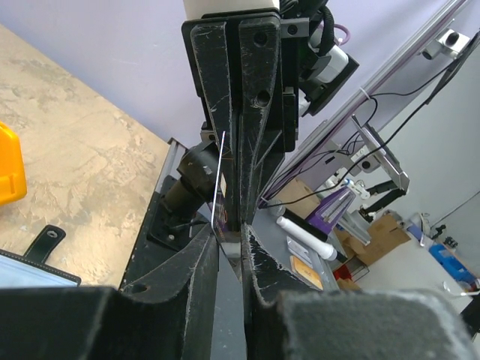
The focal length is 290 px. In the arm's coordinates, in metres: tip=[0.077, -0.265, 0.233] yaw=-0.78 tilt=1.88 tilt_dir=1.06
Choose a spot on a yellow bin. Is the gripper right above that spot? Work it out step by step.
Yellow bin: pixel (12, 172)
Spot straight below the gripper: below the picture
Error right in the picture: about -0.157 m
Error up in the picture: about 0.159 m
Picture right, in the arm's axes = (cos(yaw), sin(yaw)) = (cos(-0.78), sin(-0.78)) = (0.711, -0.703)
Picture up, in the arm's axes = (-sin(yaw), cos(yaw)) = (0.703, 0.711)
Move = error right * picture right + error up * picture up = -0.157 * (0.711, -0.703) + 0.159 * (0.703, 0.711) = (0.000, 0.223) m
New position = tip + move = (0.077, -0.265) + (0.000, 0.223) = (0.077, -0.042) m
Distance to move = sqrt(0.000^2 + 0.223^2) = 0.223 m
Lined up (within 0.02 m)? 0.223 >= 0.02, so no
